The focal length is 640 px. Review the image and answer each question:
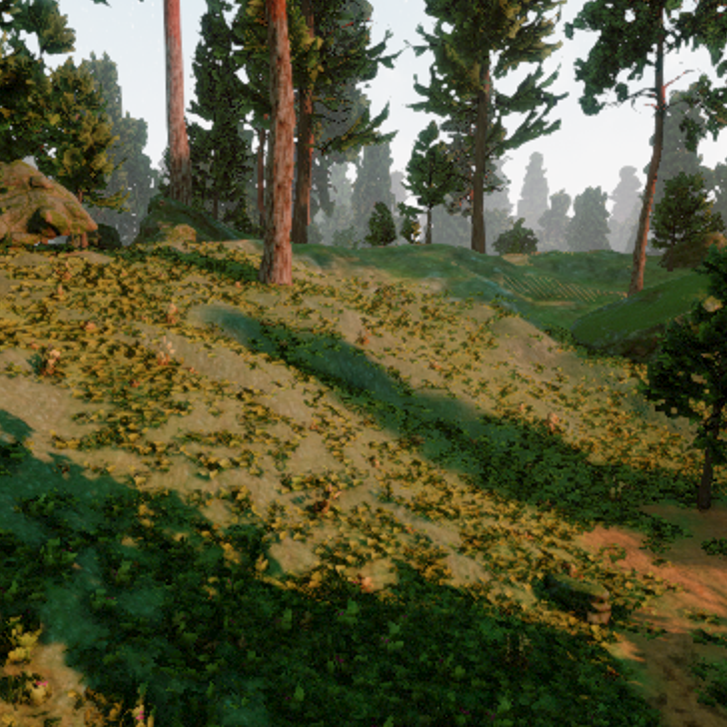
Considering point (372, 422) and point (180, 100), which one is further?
point (180, 100)

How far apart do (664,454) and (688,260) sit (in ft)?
85.4

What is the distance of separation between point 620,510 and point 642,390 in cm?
464

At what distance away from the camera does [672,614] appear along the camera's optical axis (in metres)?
16.9

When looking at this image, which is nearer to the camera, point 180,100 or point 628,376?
point 628,376

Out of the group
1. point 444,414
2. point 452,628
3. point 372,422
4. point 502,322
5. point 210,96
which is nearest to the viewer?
point 452,628

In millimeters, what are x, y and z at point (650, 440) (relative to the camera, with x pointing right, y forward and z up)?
(11368, 27862, -3251)

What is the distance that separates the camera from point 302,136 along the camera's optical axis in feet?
179

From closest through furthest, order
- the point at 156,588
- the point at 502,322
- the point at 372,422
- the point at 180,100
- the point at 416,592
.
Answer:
the point at 156,588, the point at 416,592, the point at 372,422, the point at 502,322, the point at 180,100

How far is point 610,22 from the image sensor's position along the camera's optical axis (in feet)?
123

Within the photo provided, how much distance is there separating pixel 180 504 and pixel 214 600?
3.10 m

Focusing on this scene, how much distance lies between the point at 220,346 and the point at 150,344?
8.15ft

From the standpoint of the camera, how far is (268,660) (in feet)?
34.9

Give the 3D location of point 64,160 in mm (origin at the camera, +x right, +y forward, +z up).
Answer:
(-18184, 37132, 12209)

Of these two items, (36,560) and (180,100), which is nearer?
(36,560)

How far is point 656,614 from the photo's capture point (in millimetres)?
16869

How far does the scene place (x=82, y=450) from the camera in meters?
14.3

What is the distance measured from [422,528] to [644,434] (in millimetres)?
15025

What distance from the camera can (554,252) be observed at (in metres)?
52.1

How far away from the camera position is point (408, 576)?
49.0ft

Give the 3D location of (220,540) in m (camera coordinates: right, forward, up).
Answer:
(-3.21, 13.66, -3.95)

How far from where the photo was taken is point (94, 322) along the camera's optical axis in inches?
818

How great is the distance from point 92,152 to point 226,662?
120 feet
